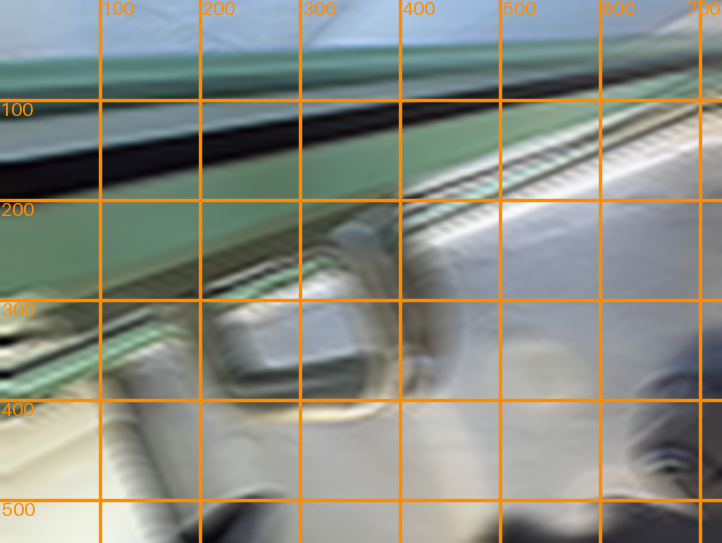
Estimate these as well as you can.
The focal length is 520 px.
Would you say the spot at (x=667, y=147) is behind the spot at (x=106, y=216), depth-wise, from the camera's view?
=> yes
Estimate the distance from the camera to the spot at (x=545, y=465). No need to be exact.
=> roughly 148 cm
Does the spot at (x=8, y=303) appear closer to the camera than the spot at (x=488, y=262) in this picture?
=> yes
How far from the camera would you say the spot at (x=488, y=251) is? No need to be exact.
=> roughly 137 cm
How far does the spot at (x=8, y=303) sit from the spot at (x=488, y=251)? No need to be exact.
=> roughly 129 cm
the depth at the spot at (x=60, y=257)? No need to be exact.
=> roughly 14 cm
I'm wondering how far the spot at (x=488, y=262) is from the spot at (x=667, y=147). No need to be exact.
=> roughly 51 cm
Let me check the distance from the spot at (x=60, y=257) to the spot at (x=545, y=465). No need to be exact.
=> roughly 157 cm
